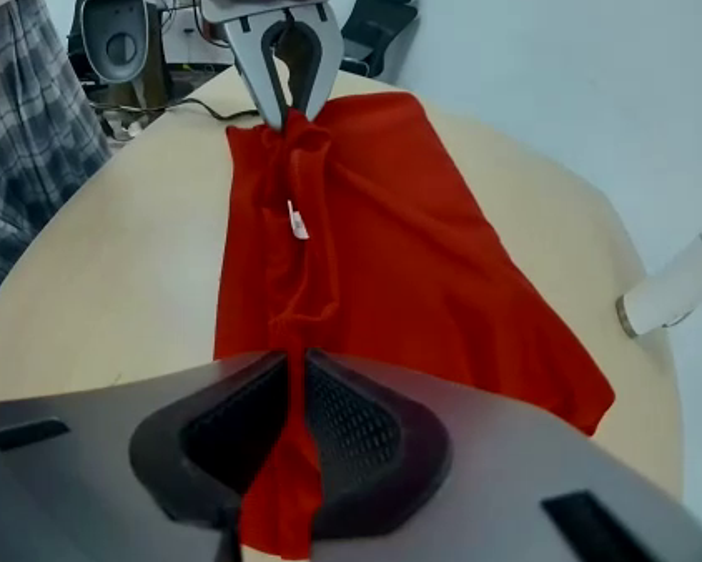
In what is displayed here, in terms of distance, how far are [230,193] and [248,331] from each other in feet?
0.390

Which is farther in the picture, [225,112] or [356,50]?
[356,50]

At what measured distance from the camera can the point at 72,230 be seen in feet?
0.422

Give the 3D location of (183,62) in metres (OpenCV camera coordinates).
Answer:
(-1.440, -1.932, 1.378)

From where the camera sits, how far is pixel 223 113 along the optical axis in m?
0.243

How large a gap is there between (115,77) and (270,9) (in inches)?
36.22

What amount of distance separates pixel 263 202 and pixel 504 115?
3.850 ft

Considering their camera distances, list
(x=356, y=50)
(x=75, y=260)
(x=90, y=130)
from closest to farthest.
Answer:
(x=75, y=260) < (x=90, y=130) < (x=356, y=50)

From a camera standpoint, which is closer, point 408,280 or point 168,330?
point 168,330

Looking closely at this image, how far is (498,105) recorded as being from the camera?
0.887 meters

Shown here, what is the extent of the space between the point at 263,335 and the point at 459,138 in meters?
0.432

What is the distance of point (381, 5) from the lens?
1.163 metres

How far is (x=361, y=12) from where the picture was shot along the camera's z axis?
1.212 metres

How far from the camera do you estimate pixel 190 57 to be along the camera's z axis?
4.456 feet

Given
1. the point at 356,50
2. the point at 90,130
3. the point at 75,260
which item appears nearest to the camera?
the point at 75,260

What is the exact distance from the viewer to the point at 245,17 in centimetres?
10.7

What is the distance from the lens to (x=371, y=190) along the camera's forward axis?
21.5cm

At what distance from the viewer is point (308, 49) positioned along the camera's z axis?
0.145m

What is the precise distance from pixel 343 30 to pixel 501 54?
4.029ft

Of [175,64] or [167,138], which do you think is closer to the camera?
[167,138]

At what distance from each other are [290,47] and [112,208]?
21.7cm

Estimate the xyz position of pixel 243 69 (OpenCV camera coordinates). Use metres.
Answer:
(-0.072, -0.152, 0.129)

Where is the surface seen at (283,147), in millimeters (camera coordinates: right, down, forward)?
(-49, -100, 166)
